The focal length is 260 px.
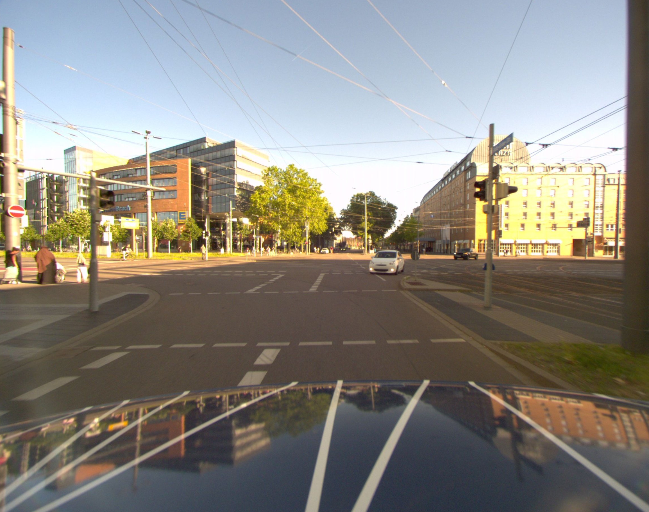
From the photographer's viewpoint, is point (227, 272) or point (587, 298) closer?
point (587, 298)

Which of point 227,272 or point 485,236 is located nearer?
point 227,272

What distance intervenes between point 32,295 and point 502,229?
68.1 meters

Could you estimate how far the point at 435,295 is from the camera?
8.41 m

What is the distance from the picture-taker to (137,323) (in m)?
6.52

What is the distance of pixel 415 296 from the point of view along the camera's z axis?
819 cm

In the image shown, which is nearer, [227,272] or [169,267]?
[227,272]

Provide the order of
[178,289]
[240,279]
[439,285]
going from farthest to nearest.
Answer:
[240,279] → [178,289] → [439,285]

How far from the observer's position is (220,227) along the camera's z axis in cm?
7404

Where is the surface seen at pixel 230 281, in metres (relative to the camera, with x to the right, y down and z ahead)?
(-4.77, 1.30, 13.45)

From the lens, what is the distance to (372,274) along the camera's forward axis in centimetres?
1508

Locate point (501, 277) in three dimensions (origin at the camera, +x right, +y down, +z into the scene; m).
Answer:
(9.98, 1.18, 13.72)

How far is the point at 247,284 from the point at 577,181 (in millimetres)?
80935

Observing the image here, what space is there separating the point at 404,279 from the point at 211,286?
30.3ft

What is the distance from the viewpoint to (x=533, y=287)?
10018 mm

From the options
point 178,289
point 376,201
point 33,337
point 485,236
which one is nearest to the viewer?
point 33,337

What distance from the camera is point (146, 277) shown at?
15840 millimetres

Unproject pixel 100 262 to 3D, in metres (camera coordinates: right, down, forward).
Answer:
(-21.37, 0.64, 25.98)

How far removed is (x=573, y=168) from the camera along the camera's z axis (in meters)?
57.5

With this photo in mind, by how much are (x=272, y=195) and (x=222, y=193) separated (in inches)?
649

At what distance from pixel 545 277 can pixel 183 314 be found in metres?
17.0

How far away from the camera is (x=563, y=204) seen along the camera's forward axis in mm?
57868

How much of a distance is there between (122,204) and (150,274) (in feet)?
236
